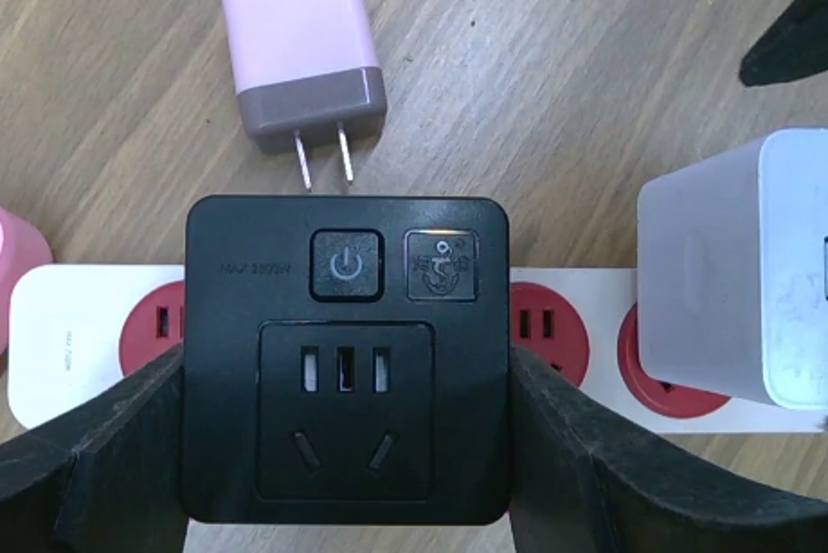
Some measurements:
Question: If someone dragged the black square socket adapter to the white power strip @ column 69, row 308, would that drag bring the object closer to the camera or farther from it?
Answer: farther

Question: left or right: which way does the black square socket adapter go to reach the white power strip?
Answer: left

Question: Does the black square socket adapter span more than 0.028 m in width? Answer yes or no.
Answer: yes

